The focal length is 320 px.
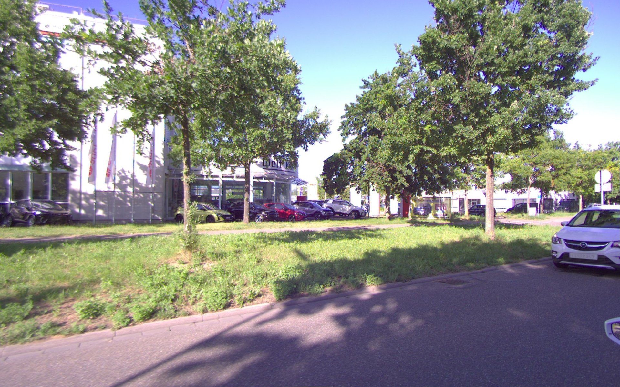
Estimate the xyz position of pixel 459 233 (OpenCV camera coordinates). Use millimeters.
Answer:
(6667, 1609, 14374)

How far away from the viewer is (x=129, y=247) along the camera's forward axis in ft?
29.3

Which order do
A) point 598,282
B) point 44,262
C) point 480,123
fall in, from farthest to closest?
point 480,123
point 44,262
point 598,282

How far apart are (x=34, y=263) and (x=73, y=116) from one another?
9243mm

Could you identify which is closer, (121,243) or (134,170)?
(121,243)

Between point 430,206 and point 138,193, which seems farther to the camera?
point 430,206

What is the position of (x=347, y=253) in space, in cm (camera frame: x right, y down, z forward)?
(99, 155, 887)

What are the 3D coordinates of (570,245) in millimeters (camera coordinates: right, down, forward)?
(6344, 1175, 7822)

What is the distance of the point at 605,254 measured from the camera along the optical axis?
23.8 ft

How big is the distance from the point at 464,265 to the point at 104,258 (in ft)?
28.1

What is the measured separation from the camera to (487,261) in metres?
8.12

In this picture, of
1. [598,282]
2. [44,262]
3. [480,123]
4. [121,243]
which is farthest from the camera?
[480,123]

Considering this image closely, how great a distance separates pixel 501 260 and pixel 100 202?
23.3 metres

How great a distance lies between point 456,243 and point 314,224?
29.4 feet

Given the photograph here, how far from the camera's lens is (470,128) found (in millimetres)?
13637

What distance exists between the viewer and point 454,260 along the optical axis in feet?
25.6

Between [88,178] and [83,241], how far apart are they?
31.9 feet

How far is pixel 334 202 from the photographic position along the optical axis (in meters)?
32.5

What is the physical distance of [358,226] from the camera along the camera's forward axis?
1841 centimetres

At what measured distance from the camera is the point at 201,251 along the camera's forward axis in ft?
24.0

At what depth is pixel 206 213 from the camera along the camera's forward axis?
21.4m

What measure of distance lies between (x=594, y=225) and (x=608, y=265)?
0.99 m

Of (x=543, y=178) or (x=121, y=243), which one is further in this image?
(x=543, y=178)
